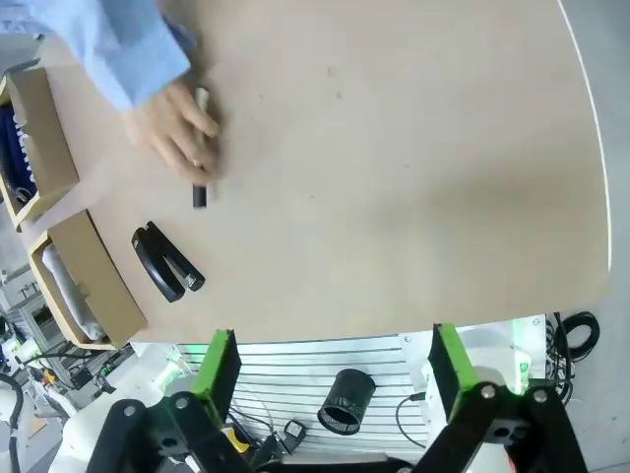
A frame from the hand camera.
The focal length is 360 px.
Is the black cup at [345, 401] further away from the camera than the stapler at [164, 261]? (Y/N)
Y.

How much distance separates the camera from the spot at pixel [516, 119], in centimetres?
Estimated at 25.5 centimetres.

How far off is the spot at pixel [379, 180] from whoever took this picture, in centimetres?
32.6 centimetres, roughly.

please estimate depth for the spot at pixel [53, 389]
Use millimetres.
It's about 1881 millimetres away.

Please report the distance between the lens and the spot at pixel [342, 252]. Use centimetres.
The camera is 37.5 centimetres from the spot at pixel [342, 252].

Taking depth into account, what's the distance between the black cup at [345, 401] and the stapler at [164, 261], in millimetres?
Around 383 millimetres, point to point.

